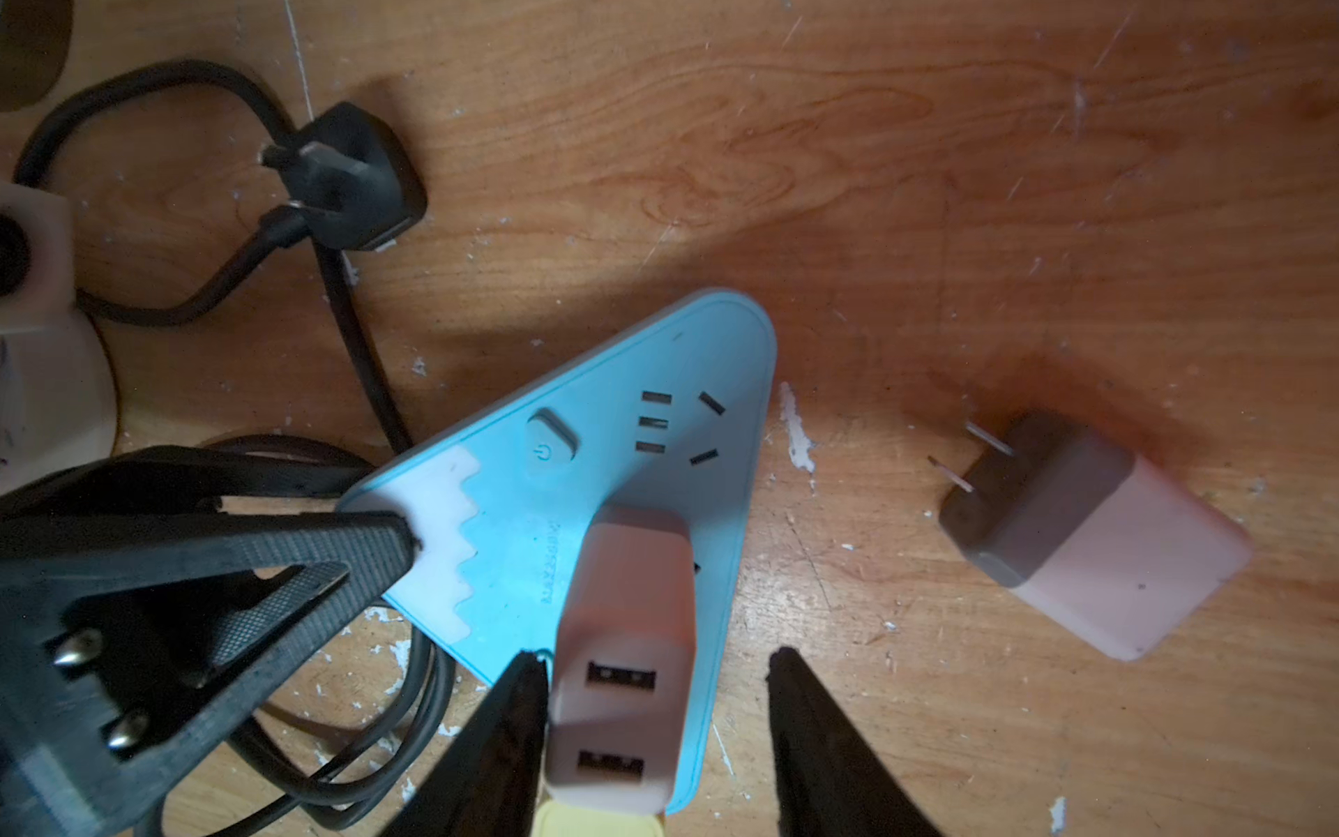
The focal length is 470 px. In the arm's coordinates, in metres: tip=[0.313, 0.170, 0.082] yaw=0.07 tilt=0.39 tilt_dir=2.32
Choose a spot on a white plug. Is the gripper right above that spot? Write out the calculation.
White plug: pixel (621, 614)
Where the gripper would land: (658, 675)
Gap right in the image ≈ -0.005 m
Gap up in the image ≈ 0.015 m
Image right, in the arm's axes = (cos(yaw), sin(yaw)) = (cos(0.07), sin(0.07)) = (0.998, 0.070)
Image up, in the arm's axes = (-sin(yaw), cos(yaw)) = (-0.070, 0.998)
Move = gap right × image right + gap up × image up = -0.005 × (0.998, 0.070) + 0.015 × (-0.070, 0.998) = (-0.006, 0.015) m
Goal = tip + move = (0.313, 0.170) + (-0.006, 0.015) = (0.307, 0.185) m
Distance to move = √((-0.006)² + 0.015²) = 0.016 m
Lined up (within 0.02 m)? 0.016 < 0.02, so yes
